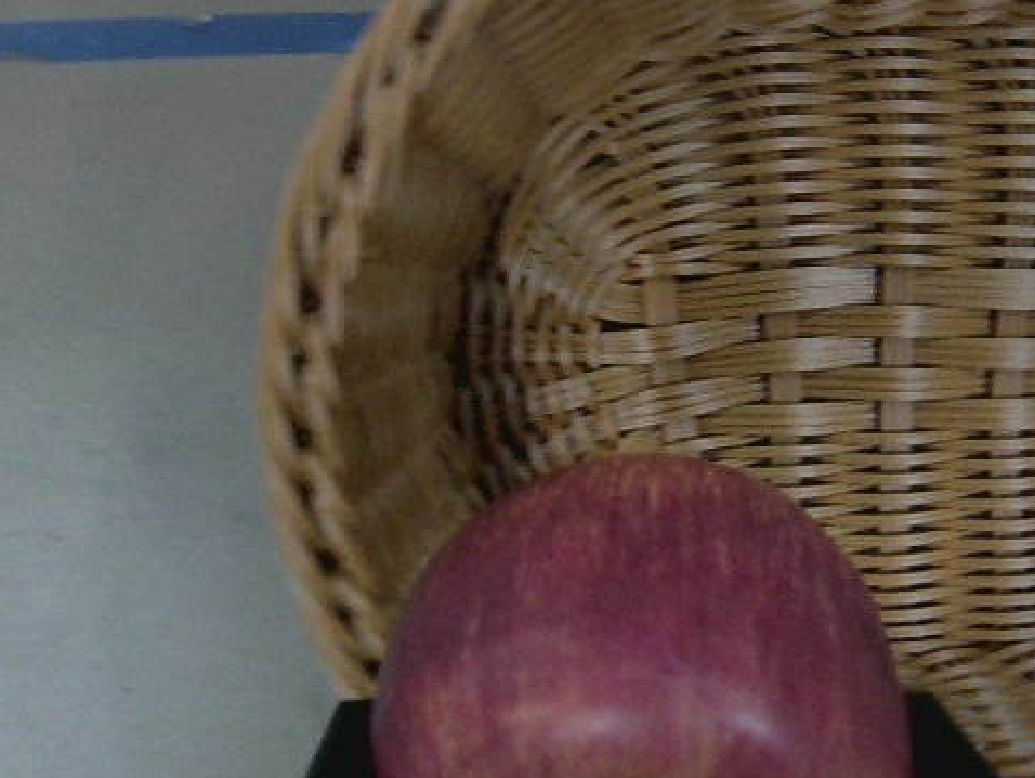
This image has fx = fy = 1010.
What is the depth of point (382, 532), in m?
0.21
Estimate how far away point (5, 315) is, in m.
0.25
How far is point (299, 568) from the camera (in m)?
0.20
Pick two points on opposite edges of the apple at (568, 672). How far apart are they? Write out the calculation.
Real span ≈ 7.0 cm
Edges: (380, 672), (895, 672)
Apparent span = 895 − 380 = 515 px
